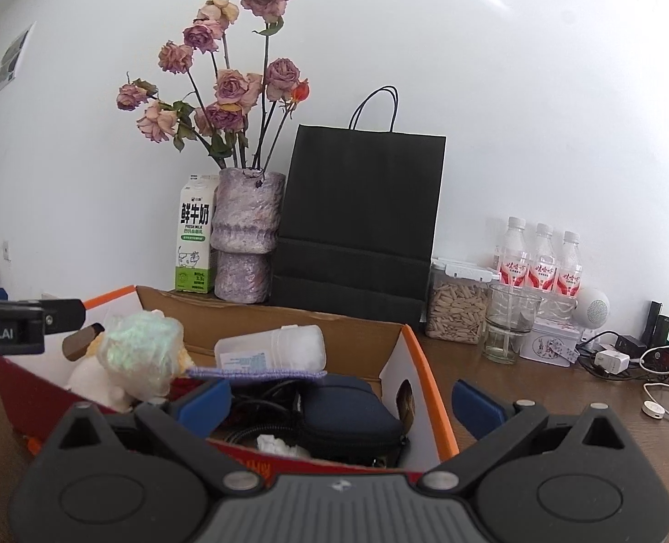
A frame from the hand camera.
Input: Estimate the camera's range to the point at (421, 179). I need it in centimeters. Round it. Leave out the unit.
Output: 50
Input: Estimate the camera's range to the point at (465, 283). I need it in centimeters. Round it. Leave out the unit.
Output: 51
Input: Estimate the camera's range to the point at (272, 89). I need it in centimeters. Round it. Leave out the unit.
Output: 47
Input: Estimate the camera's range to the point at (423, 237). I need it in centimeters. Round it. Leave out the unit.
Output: 51
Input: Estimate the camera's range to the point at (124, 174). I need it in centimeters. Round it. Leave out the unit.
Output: 76
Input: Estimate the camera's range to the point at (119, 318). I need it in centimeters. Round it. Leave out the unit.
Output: 20
